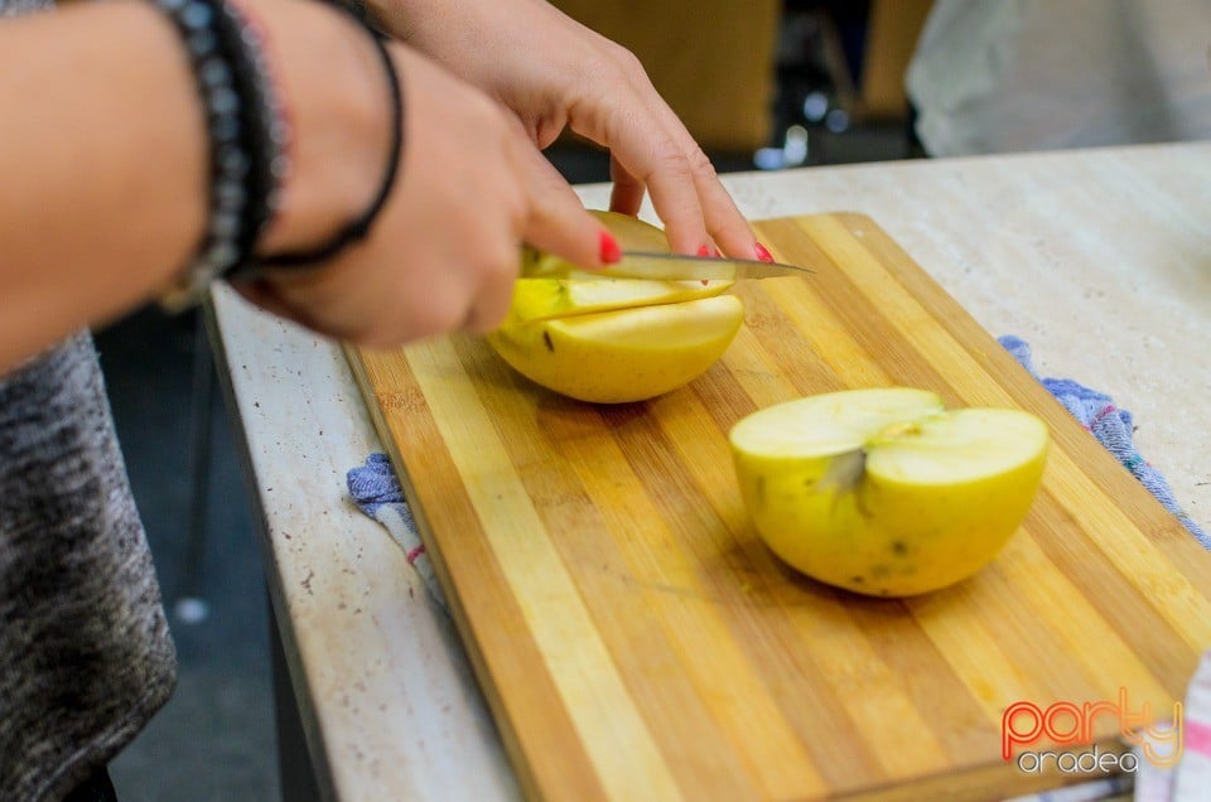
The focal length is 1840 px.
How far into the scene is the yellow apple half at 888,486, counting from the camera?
45.9 centimetres
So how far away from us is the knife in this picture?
51.7 centimetres
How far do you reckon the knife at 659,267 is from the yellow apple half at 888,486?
9.9 centimetres
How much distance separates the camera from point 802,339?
59.3 centimetres
